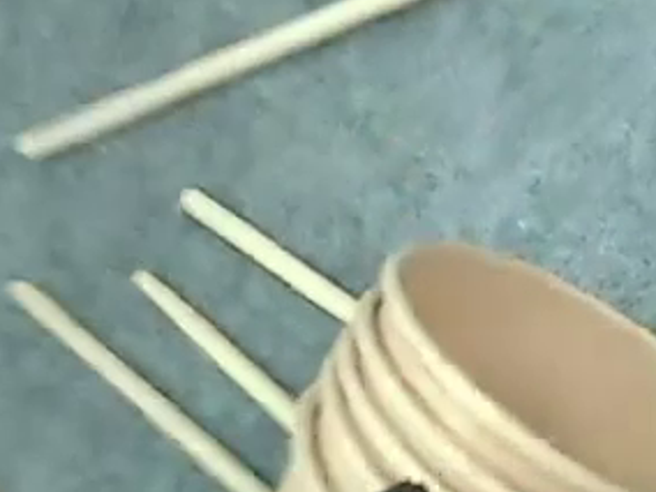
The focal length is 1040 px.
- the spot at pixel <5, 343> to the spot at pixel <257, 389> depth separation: 0.047m
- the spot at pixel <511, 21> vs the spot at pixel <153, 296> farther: the spot at pixel <153, 296>
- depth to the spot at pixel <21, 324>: 0.284m
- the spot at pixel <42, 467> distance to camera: 0.278m
